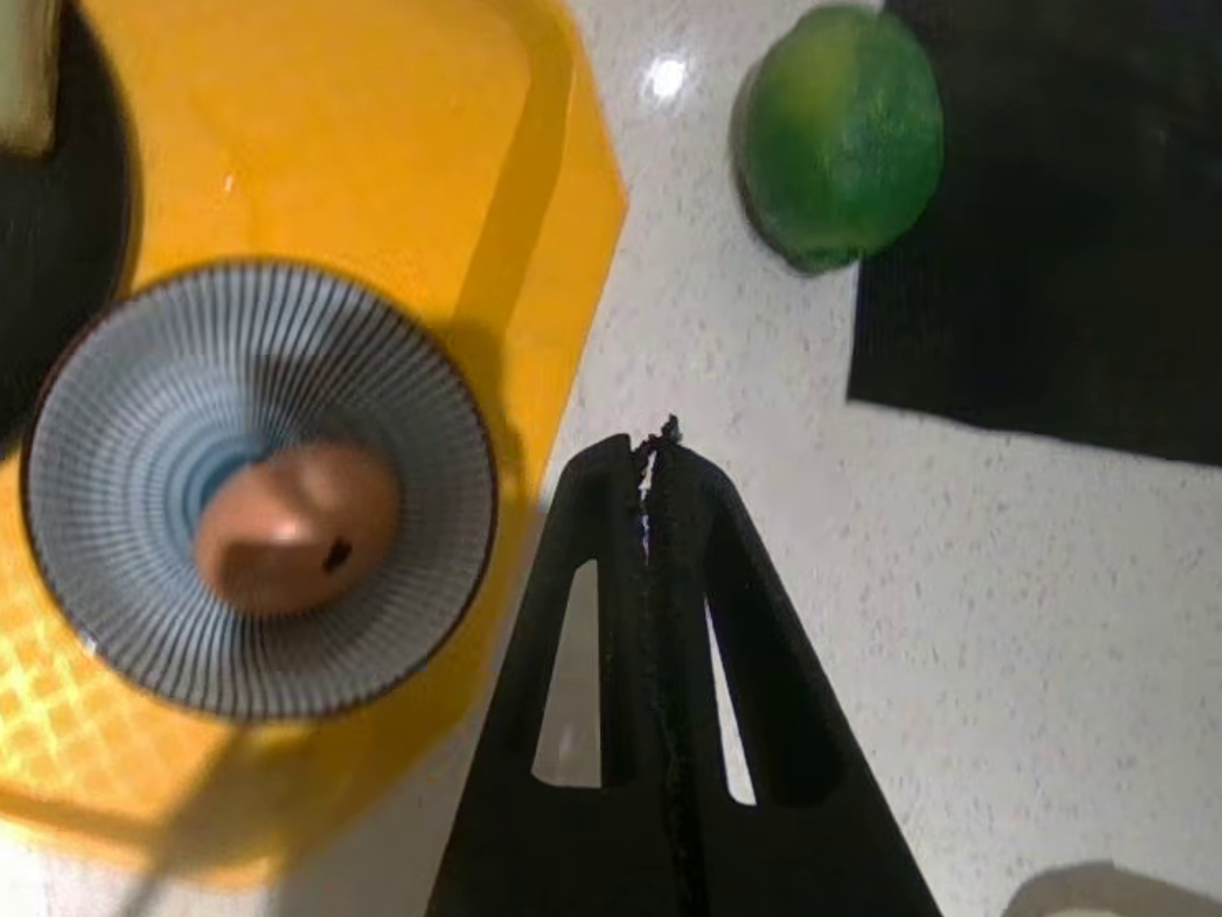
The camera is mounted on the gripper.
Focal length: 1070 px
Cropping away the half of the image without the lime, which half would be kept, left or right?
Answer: Right.
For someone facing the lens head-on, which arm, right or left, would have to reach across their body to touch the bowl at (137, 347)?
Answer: Left.
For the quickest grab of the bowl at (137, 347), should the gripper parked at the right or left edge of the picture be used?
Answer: Left.
